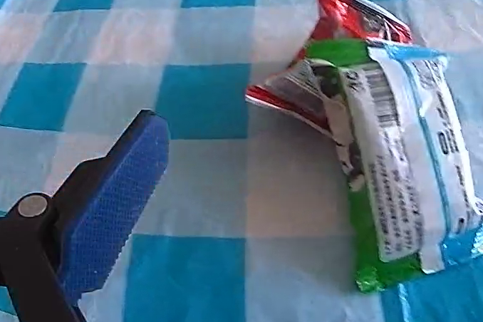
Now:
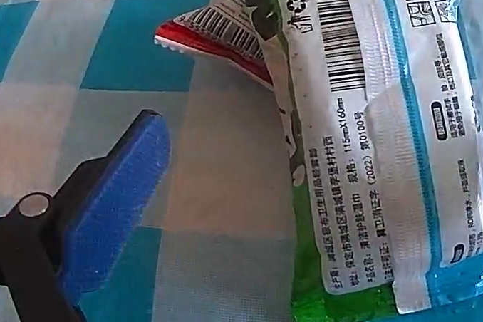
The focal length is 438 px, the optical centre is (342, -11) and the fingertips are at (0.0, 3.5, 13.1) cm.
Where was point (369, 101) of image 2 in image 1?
[402, 132]
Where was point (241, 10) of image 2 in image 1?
[309, 79]
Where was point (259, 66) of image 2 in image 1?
[318, 117]
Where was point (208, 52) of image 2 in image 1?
[283, 108]
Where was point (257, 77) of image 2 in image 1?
[314, 124]
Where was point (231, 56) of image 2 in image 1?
[297, 111]
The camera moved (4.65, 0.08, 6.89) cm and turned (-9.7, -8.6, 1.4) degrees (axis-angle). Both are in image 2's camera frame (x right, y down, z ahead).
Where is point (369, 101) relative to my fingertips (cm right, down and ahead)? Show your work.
Match in image 1: (402, 132)
Lens distortion: small
With the camera's turn undone = (402, 132) rotated by (9.7, 8.6, -1.4) degrees = (470, 54)
Disparity in x = 470 - 369 = 101 px
Pixels from centre = 470 - 342 = 128 px
Depth = (focal length × move right - pixels from centre × move ahead) / disparity = (438 × 4.65 - 128 × 6.89) / 101 = (2036.7 - 881.92) / 101 = 1154.78 / 101 = 11.4 cm
Right of the camera = (x - centre x) × depth / focal length = (369 - 342) × 11.4 / 438 = 0.7 cm
Down from the camera = (y - centre y) × depth / focal length = (101 - (-11)) × 11.4 / 438 = 2.9 cm
Offset = (right, down, depth) - fingertips = (0.7, 2.9, 11.4) - (0.0, 3.5, 13.1) = (0.7, -0.6, -1.7) cm
Between the fingers? yes
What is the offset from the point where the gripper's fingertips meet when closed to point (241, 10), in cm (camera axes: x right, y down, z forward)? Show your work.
Match in image 1: (309, 79)
Lens distortion: small
With the camera's turn undone = (309, 79) rotated by (9.7, 8.6, -1.4) degrees = (376, 3)
Disparity in x = 376 - 241 = 135 px
Pixels from centre = 376 - 342 = 34 px
Depth = (focal length × move right - pixels from centre × move ahead) / disparity = (438 × 4.65 - 34 × 6.89) / 135 = (2036.7 - 234.26) / 135 = 1802.44 / 135 = 13.4 cm
Right of the camera = (x - centre x) × depth / focal length = (241 - 342) × 13.4 / 438 = -3.1 cm
Down from the camera = (y - centre y) × depth / focal length = (10 - (-11)) × 13.4 / 438 = 0.6 cm
Offset = (right, down, depth) - fingertips = (-3.1, 0.6, 13.4) - (0.0, 3.5, 13.1) = (-3.1, -2.9, 0.3) cm
Between the fingers? no
